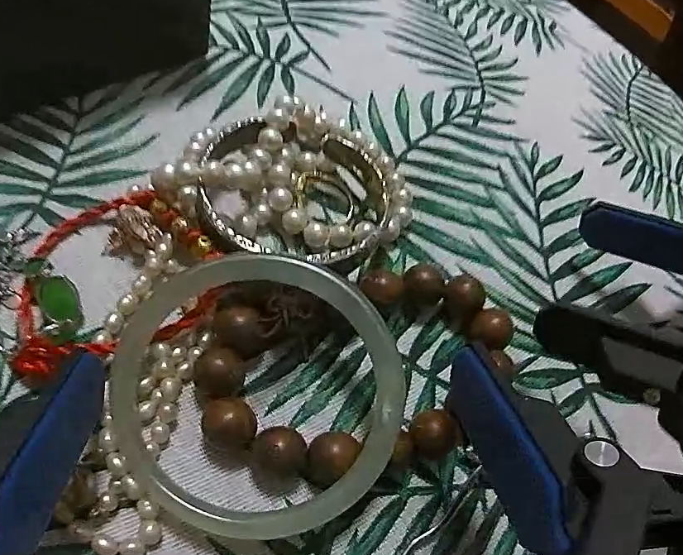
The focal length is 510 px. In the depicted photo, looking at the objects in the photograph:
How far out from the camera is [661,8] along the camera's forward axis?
887mm

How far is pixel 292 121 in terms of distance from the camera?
164mm

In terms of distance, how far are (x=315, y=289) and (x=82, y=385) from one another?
6.0cm

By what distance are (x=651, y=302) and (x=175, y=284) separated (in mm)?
183

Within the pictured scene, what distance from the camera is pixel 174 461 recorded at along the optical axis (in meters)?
0.118

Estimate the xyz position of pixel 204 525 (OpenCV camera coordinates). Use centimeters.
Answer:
(-3.0, 5.8, 10.5)

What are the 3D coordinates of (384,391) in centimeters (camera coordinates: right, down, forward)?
(1.0, 2.7, 11.8)

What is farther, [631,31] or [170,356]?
[631,31]

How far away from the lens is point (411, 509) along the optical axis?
0.125 meters

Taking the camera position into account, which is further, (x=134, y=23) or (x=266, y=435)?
(x=134, y=23)

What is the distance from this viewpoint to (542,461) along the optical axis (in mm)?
79

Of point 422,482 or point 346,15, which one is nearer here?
point 422,482

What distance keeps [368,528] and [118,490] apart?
6.3 cm

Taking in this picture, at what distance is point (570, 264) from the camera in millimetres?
185

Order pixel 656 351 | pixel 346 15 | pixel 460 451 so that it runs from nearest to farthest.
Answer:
pixel 656 351 → pixel 460 451 → pixel 346 15

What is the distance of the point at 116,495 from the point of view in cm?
10.7

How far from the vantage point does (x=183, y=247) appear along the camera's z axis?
5.65 inches

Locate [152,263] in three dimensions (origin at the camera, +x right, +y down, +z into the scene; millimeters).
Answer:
(-54, -3, 138)

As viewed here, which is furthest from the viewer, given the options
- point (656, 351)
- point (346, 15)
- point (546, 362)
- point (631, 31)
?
point (631, 31)

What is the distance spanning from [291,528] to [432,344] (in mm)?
71

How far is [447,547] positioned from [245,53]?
8.09 inches

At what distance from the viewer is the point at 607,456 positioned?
3.02 inches

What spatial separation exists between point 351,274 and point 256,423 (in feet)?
0.191
